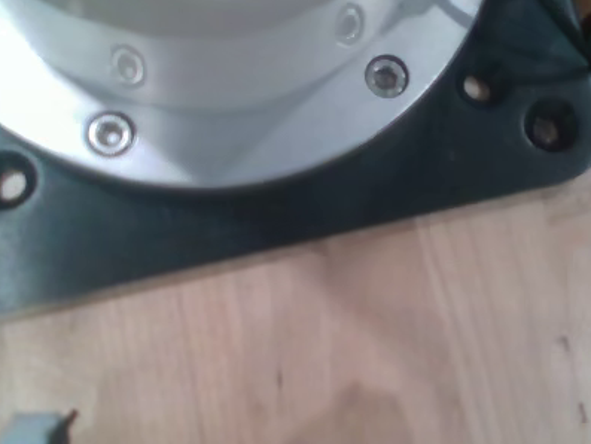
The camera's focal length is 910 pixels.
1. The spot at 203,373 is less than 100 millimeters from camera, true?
No.
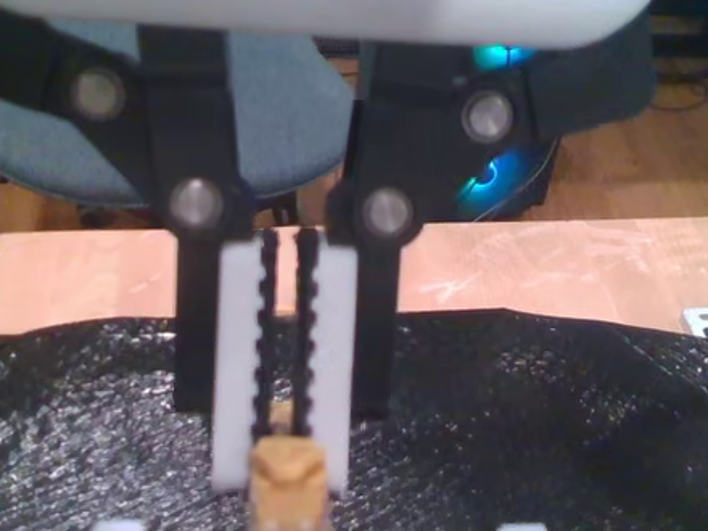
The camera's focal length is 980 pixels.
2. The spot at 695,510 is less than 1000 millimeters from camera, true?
Yes.
